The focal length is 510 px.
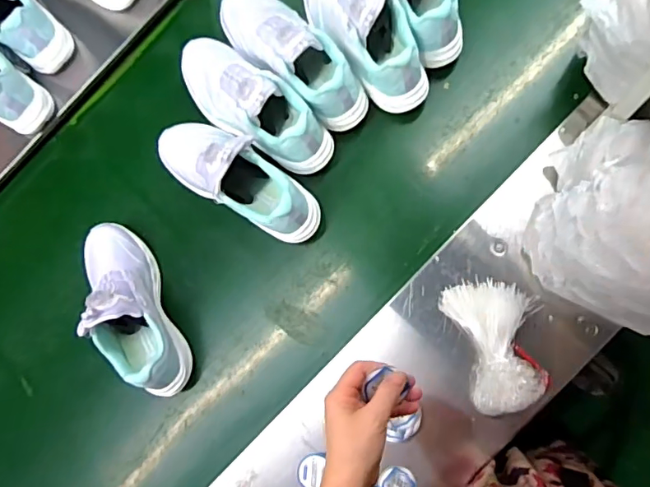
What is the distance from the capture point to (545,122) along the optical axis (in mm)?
721

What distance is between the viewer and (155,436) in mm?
746

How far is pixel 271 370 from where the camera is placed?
0.72 metres

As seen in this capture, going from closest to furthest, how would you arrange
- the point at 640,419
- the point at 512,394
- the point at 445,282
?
the point at 512,394 → the point at 445,282 → the point at 640,419

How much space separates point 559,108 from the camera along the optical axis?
722mm

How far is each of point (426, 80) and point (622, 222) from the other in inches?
13.49

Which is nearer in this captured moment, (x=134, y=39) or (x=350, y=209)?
(x=350, y=209)

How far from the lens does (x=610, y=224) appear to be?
510mm

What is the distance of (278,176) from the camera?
685mm

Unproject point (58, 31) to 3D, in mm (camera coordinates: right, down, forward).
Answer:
(-392, -309, 796)

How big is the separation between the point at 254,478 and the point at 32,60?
68.7cm

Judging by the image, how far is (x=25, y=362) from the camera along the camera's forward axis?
794 millimetres

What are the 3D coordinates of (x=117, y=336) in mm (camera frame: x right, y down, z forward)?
(-285, 130, 705)

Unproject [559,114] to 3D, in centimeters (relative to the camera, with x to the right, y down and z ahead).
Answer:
(32.6, -17.6, 72.0)

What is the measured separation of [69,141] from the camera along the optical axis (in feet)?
2.77

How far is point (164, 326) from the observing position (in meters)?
0.70

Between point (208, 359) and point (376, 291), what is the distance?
268 mm

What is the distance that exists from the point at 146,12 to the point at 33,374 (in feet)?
1.96

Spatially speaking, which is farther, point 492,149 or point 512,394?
point 492,149

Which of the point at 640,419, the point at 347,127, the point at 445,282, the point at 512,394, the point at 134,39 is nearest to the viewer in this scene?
the point at 512,394

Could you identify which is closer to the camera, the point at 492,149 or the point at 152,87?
the point at 492,149

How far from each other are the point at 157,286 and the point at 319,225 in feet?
0.83

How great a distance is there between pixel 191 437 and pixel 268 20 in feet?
1.96
